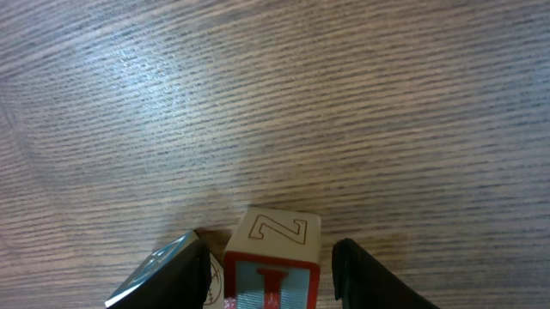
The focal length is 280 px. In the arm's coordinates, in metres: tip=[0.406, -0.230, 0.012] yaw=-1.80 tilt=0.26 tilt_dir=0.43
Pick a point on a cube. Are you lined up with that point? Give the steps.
Cube: at (271, 258)
Spot straight below the gripper: (273, 253)
Offset right in the image ≈ 0.001 m
Offset up in the image ≈ 0.005 m
Image right, in the arm's axes = (cos(yaw), sin(yaw)) = (cos(-1.80), sin(-1.80)) = (-0.227, -0.974)
Image up, in the arm's axes = (-sin(yaw), cos(yaw)) = (0.974, -0.227)
Move = offset right · image right + offset up · image up = 0.001 · (-0.227, -0.974) + 0.005 · (0.974, -0.227) = (0.005, -0.002) m
Goal = tip + move = (0.406, -0.230) + (0.005, -0.002) = (0.411, -0.232) m
Distance to move = √(0.005² + (-0.002)²) = 0.005 m
Lined up (within 0.02 m)? 0.005 < 0.02, so yes
